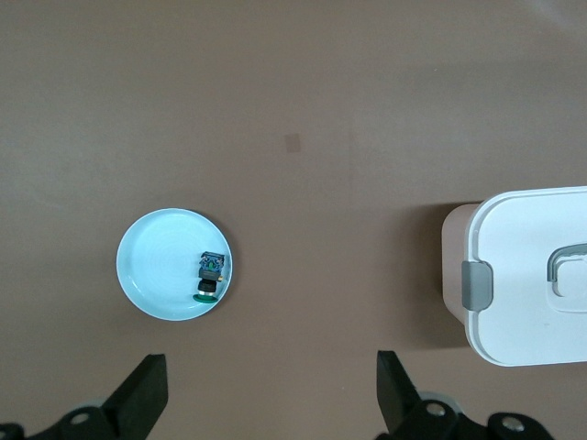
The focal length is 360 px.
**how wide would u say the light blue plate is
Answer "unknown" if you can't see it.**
0.188 meters

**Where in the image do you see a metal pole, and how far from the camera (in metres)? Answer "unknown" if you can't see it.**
unknown

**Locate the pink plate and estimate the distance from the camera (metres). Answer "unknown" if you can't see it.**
unknown

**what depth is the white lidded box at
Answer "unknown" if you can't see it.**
0.463 meters

